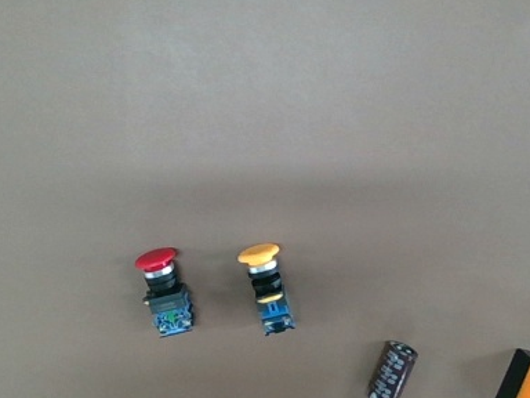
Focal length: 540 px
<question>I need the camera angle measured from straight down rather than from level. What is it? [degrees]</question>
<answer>9</answer>
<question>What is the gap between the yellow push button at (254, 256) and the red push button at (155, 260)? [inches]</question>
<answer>2.3</answer>
